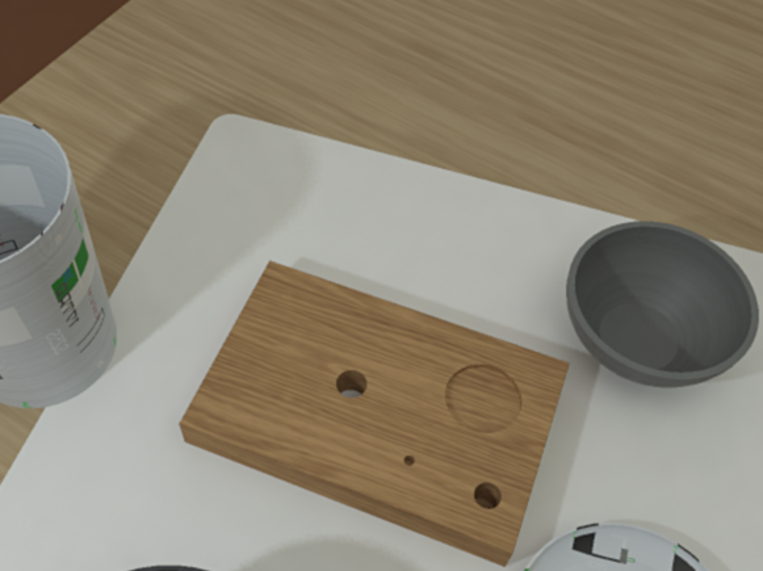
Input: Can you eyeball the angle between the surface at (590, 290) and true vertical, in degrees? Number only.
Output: 36
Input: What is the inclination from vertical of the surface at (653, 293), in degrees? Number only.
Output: 44
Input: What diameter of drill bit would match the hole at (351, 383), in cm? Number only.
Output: 2.0
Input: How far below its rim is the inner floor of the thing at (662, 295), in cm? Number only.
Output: 5.2
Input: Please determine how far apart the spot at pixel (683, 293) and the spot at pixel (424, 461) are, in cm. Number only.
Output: 23.3
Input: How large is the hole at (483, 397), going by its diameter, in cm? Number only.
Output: 4.9
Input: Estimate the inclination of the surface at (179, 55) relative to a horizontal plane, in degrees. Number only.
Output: 0
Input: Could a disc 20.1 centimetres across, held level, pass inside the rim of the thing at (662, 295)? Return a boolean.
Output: false
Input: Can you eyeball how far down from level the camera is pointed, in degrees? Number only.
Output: 56
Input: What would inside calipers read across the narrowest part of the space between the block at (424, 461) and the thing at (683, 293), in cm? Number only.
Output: 1.4
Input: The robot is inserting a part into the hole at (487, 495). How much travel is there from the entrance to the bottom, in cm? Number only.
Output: 2.7
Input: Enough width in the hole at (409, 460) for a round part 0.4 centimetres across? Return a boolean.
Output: true
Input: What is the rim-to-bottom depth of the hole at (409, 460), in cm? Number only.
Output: 0.8
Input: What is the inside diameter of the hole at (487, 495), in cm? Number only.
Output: 1.7
